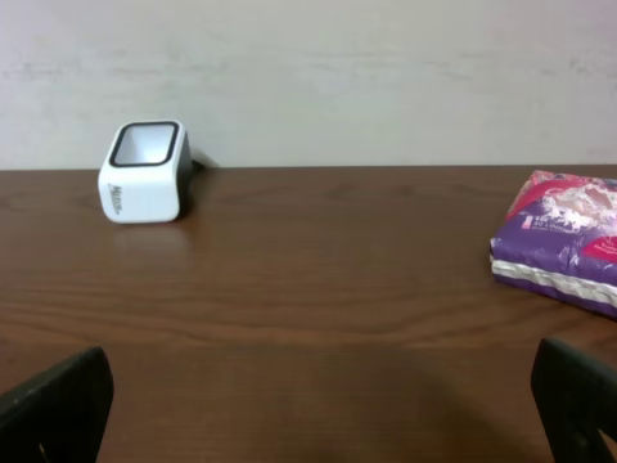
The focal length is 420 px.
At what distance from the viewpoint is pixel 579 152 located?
57.9 centimetres

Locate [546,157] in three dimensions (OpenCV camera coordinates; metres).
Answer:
(0.340, -0.106, 0.586)

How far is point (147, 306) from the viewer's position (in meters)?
0.366

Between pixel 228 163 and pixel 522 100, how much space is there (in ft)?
1.365

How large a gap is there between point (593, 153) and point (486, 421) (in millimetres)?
490

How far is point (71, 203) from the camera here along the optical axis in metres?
0.540

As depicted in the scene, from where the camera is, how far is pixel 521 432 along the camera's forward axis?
0.251 m

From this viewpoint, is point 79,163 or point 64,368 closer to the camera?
point 64,368

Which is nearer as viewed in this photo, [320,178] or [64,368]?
[64,368]

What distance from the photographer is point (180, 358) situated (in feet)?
1.031

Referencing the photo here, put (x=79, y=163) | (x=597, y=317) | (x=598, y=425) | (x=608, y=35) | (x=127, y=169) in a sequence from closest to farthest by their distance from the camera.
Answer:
(x=598, y=425) → (x=597, y=317) → (x=127, y=169) → (x=608, y=35) → (x=79, y=163)

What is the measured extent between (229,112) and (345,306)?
347 mm

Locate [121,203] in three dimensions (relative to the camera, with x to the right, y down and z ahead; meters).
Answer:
(-0.208, -0.031, 0.466)

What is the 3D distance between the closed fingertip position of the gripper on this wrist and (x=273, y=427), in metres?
0.191

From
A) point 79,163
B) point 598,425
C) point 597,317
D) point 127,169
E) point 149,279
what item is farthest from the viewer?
point 79,163

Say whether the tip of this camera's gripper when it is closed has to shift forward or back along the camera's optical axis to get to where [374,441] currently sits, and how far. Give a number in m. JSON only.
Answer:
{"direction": "forward", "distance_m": 0.157}

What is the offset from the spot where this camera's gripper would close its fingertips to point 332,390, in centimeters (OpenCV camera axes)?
(1.5, 7.4, 18.9)

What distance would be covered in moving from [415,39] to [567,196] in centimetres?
27.7

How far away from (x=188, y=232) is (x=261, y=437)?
0.269 metres

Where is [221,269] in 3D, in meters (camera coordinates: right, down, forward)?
(-0.084, 0.037, 0.407)

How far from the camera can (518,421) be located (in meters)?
0.258

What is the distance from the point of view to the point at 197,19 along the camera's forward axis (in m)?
0.516

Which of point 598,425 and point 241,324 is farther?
point 241,324

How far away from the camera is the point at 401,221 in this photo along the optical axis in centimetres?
47.1

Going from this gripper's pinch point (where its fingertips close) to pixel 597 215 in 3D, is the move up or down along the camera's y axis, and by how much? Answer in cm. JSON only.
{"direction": "up", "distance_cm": 4.7}

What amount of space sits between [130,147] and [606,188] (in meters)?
0.492

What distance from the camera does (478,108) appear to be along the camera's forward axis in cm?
55.5
